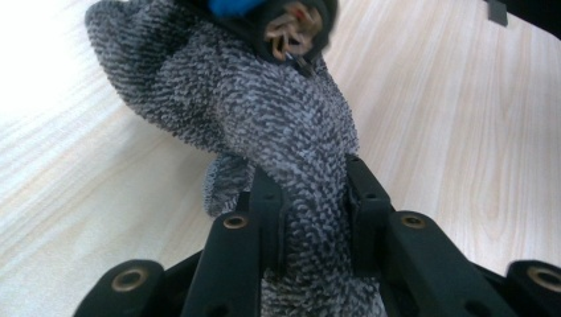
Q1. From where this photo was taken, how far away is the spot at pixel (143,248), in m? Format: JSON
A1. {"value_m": 0.125}

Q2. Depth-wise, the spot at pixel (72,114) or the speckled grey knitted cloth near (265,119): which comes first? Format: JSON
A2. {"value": "speckled grey knitted cloth near (265,119)"}

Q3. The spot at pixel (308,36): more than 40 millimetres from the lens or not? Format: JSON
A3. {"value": true}

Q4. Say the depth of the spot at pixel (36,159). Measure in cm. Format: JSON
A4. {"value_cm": 13.3}

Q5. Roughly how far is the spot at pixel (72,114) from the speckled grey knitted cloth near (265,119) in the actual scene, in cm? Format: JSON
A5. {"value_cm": 12.8}

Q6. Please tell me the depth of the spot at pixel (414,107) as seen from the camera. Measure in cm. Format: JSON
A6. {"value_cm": 20.9}

